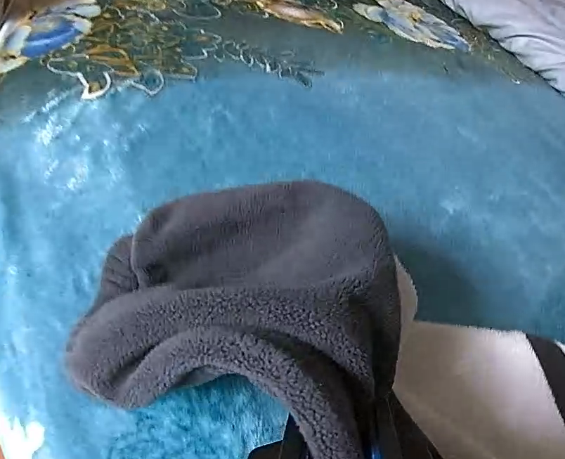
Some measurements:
How far does the spot at (10, 337) lie from the point of view of this shot?
About 16 centimeters
Out of the spot at (61, 141) and the spot at (457, 96), which is closer in?
The spot at (61, 141)
Which of these two is further from the camera: the spot at (13, 358), the spot at (100, 185)?
The spot at (100, 185)
What's the camera's distance to the spot at (161, 171)?
About 23 centimeters
Guess how far the spot at (367, 126) is from the lens.
About 32 centimeters
Can you measure the spot at (367, 126) to the spot at (100, 185)?
About 20 centimeters
